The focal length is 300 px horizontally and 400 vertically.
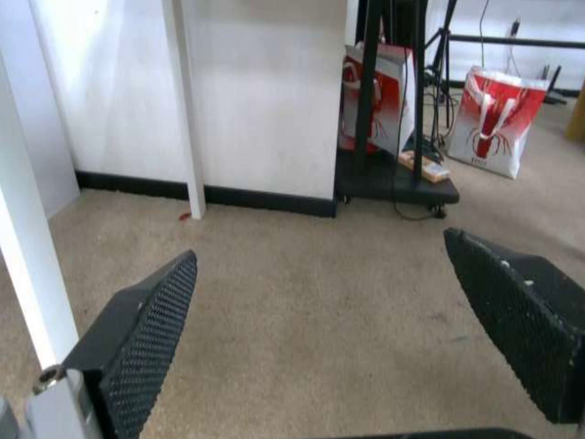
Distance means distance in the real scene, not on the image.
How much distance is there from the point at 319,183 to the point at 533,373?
0.89 meters

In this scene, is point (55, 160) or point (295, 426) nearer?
point (295, 426)

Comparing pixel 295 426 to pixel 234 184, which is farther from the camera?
pixel 234 184

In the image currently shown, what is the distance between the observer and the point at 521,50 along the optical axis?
2.48 meters

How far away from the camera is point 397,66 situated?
942 mm

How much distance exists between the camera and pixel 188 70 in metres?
0.80

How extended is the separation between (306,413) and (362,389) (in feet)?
0.37

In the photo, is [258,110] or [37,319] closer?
[37,319]

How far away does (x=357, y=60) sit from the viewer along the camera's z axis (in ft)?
3.42

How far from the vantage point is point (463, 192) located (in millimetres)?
1181

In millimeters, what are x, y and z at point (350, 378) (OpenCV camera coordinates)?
(112, 228, 565)

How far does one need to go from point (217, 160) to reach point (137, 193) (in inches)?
12.42

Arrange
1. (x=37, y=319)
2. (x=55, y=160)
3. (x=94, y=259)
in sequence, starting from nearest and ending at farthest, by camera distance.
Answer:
(x=37, y=319), (x=94, y=259), (x=55, y=160)

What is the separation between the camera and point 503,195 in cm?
118.2

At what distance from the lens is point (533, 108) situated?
1.18 m

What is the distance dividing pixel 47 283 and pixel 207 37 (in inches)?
23.88

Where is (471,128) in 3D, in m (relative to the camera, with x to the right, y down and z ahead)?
(0.804, -0.304, 1.325)

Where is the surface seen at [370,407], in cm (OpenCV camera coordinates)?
(13.9, 25.1, 52.5)

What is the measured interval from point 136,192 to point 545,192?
1.60 m

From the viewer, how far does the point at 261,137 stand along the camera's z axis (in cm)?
91.9

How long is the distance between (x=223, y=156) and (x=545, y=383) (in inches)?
37.20

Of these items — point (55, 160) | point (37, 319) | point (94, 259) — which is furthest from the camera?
point (55, 160)

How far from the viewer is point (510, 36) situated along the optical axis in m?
2.50
